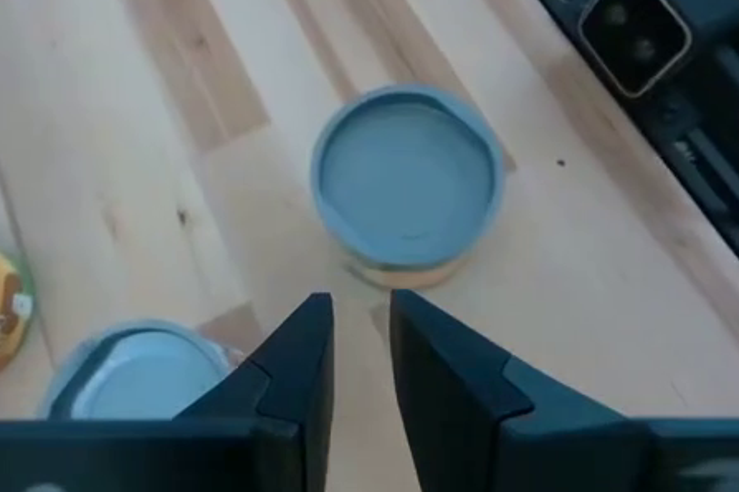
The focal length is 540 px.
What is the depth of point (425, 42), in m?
0.256
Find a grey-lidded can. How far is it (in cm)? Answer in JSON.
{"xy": [409, 182], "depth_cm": 18.6}
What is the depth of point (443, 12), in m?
0.260
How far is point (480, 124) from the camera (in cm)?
18.0
